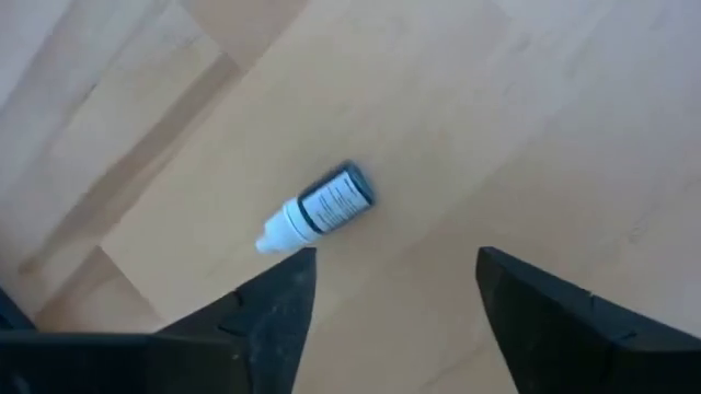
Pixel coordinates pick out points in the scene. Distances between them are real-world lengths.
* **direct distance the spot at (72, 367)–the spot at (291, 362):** 5.4 centimetres
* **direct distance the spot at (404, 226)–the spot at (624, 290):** 8.0 centimetres
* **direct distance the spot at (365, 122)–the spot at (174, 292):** 10.7 centimetres
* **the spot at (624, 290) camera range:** 12.4 centimetres
